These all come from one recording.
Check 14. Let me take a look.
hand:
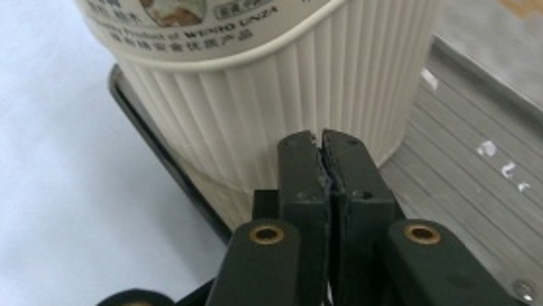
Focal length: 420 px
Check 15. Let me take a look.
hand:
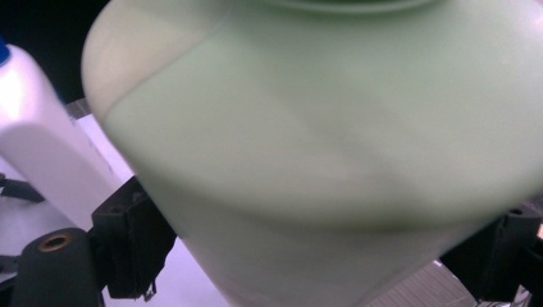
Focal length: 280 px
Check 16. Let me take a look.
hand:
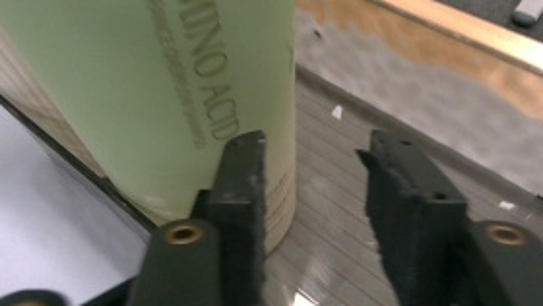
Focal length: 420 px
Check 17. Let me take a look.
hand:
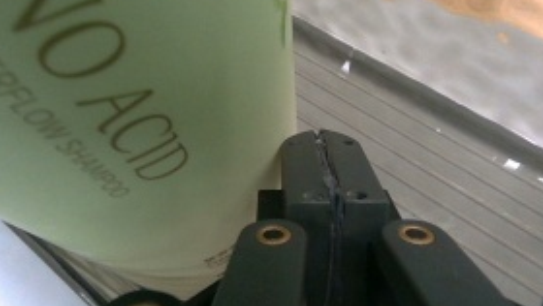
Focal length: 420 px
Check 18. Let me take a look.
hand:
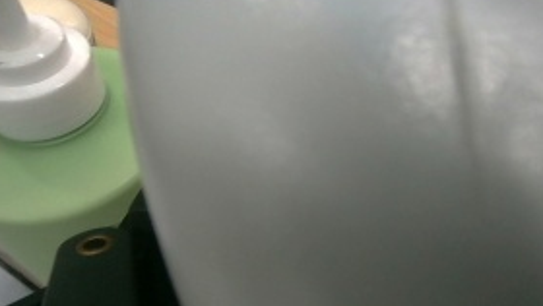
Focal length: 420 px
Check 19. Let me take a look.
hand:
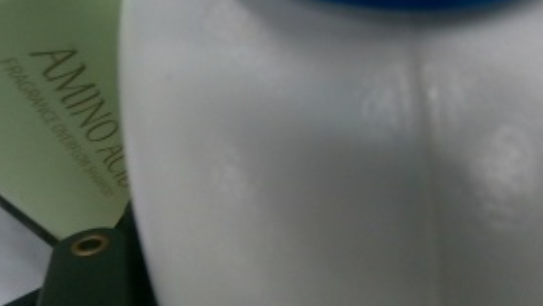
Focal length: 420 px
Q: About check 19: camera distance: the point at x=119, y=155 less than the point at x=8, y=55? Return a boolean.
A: false
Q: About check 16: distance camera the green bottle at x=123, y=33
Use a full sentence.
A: The picture puts the green bottle at x=123, y=33 at a depth of 8.7 centimeters.
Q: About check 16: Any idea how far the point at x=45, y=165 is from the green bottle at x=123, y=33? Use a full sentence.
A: A string stretched from the point at x=45, y=165 to the green bottle at x=123, y=33 would measure 20.1 centimeters.
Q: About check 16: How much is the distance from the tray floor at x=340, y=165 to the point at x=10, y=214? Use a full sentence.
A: A straight line from the tray floor at x=340, y=165 to the point at x=10, y=214 would be 18.7 centimeters long.
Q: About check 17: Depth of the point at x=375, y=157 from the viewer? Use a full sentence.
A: The distance from the camera to the point at x=375, y=157 is 18.7 centimeters.
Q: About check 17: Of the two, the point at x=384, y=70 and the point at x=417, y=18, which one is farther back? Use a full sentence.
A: In terms of distance to the camera, between the point at x=384, y=70 and the point at x=417, y=18 the larger belongs to the point at x=384, y=70.
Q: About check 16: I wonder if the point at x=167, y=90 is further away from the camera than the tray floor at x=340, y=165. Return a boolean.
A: false
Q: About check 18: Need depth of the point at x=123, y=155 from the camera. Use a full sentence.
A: The point at x=123, y=155 lies at roughly 13.2 centimeters from the camera.
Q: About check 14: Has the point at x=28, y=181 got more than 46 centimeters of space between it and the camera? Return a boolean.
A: false
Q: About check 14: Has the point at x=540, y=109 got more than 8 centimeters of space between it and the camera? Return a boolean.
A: true
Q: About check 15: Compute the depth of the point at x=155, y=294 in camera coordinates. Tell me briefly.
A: The depth at the point at x=155, y=294 is 27.5 centimeters.
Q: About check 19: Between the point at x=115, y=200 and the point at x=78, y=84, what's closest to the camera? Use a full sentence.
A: The nearer to the camera, of the point at x=115, y=200 and the point at x=78, y=84, is the point at x=78, y=84.
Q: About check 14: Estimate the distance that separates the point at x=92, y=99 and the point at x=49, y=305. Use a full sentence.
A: The real-world distance between the point at x=92, y=99 and the point at x=49, y=305 is approximately 10.3 centimeters.
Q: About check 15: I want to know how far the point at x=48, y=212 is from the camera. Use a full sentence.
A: The range from the camera to the point at x=48, y=212 is 32.8 centimeters.
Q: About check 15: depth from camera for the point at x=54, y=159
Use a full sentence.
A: The point at x=54, y=159 lies at roughly 19.7 centimeters from the camera.
